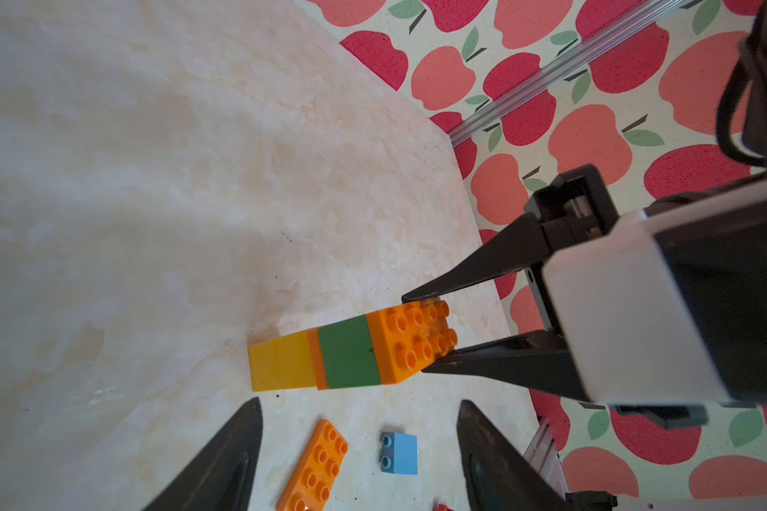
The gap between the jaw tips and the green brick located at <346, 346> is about two inches.
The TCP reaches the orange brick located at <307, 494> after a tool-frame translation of two inches to the left, six inches down and two inches forward.
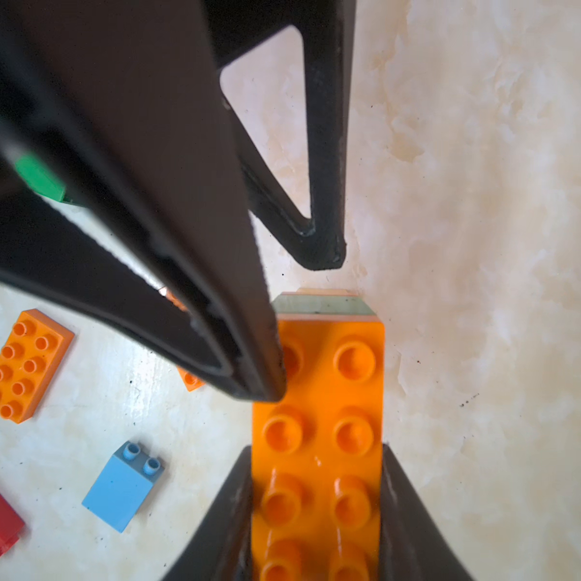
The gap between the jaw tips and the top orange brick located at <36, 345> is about eight inches.
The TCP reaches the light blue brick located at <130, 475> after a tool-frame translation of five inches to the left, four inches down and three inches forward.
